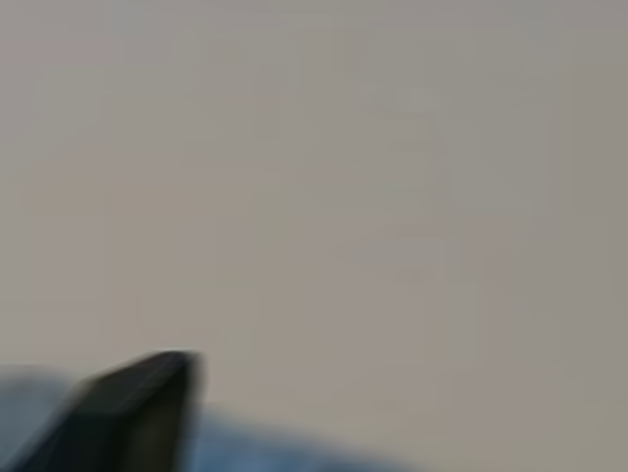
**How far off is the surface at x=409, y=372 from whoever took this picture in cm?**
20.9

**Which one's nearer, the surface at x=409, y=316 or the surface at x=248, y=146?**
surface at x=409, y=316

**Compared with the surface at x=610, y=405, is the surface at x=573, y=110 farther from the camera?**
yes

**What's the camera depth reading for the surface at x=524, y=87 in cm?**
25.9

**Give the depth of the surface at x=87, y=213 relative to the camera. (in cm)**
25.5

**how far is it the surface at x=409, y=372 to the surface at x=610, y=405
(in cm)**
4.6

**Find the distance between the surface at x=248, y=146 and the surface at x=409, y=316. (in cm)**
7.4

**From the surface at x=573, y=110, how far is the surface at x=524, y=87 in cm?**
1.6

